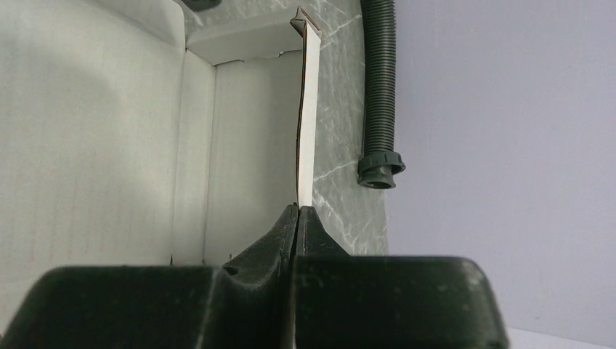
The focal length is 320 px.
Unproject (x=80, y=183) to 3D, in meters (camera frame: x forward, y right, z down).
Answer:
(0.134, -0.100, 0.005)

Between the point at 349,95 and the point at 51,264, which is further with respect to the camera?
the point at 349,95

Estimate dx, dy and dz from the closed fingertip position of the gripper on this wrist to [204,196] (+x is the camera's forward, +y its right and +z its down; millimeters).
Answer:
(43, -61, -4)

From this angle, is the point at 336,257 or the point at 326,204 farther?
the point at 326,204

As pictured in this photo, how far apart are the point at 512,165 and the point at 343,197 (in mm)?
304

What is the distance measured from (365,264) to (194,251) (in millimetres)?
177

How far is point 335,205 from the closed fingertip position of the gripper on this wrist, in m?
0.255

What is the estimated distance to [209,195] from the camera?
194 mm

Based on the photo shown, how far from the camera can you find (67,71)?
0.128m

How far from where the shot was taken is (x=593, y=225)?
498 millimetres

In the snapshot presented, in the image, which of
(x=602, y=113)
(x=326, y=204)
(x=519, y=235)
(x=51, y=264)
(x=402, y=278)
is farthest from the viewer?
(x=519, y=235)

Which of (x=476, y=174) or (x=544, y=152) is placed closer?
(x=544, y=152)

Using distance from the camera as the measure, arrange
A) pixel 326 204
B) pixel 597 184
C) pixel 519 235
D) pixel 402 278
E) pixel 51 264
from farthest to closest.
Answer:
pixel 519 235 → pixel 597 184 → pixel 326 204 → pixel 51 264 → pixel 402 278

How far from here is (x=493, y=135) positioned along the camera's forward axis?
509mm

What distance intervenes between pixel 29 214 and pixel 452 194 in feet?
1.923

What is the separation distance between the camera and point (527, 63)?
1.484ft

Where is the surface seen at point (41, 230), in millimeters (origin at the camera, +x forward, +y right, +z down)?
(122, -106, 23)

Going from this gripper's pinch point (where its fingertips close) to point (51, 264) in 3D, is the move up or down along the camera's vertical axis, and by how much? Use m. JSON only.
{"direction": "down", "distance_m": 0.018}

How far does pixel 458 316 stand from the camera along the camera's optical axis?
30 millimetres

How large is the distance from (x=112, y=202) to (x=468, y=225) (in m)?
0.590

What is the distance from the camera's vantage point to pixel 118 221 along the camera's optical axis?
149 mm

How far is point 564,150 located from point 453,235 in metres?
0.231

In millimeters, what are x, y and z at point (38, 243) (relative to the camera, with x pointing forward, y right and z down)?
(121, -107, 27)

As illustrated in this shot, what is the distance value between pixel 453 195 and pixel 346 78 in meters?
0.307

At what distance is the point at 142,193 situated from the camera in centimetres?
16.0

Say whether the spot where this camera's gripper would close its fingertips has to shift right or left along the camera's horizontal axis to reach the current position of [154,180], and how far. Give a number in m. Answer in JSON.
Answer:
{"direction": "left", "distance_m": 0.079}

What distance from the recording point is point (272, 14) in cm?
15.6
